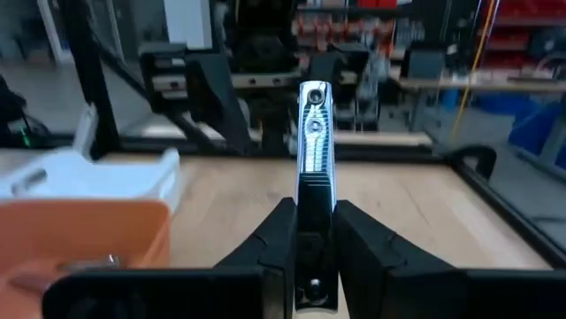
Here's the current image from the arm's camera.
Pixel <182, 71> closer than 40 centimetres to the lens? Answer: yes
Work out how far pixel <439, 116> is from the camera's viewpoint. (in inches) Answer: 135.3 inches
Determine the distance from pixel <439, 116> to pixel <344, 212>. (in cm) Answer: 386.4 centimetres
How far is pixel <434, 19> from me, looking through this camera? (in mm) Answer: 3348 millimetres
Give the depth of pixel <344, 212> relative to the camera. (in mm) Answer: 91 millimetres
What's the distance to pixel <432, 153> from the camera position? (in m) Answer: 0.592 metres
